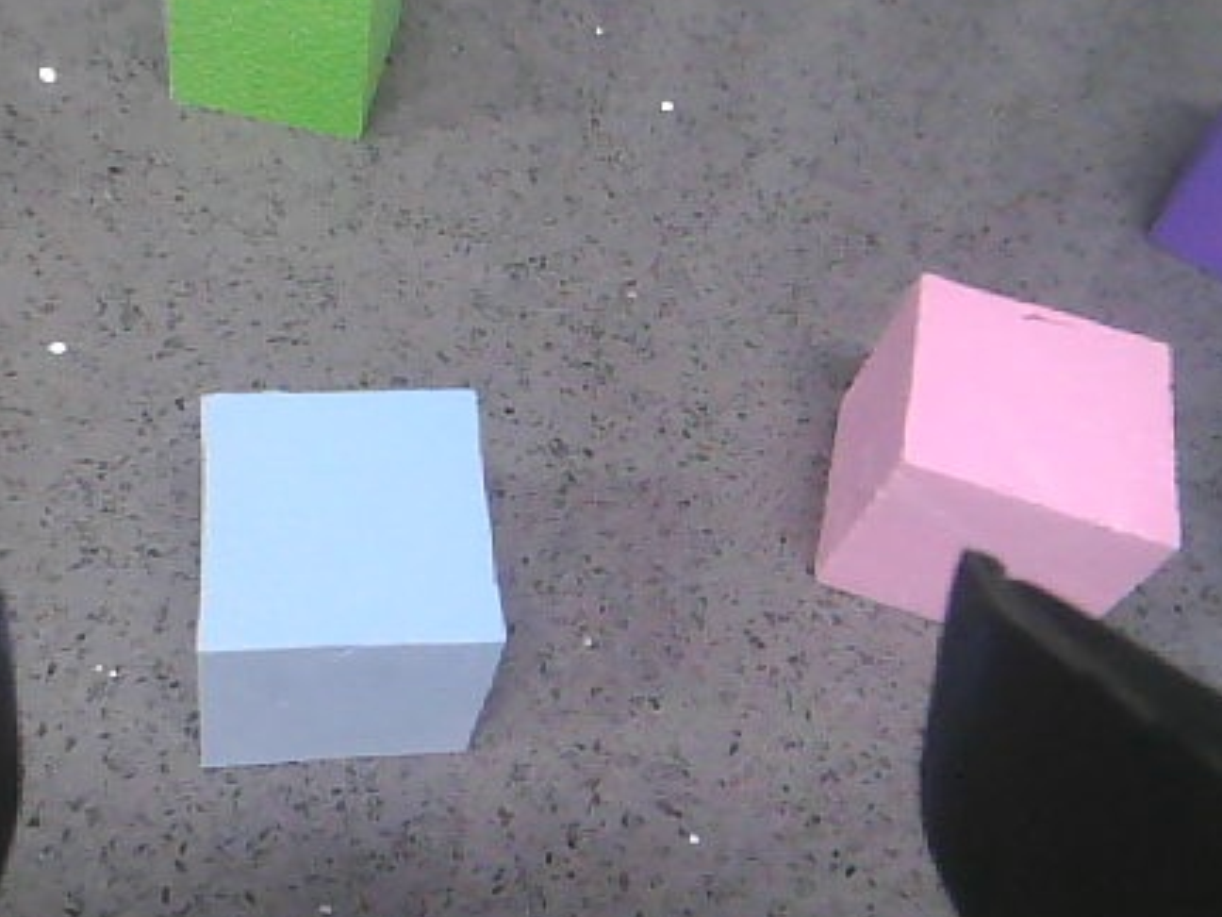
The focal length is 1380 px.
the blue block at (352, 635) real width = 57 millimeters.
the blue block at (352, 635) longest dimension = 80 millimeters.
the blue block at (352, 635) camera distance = 266 millimeters.
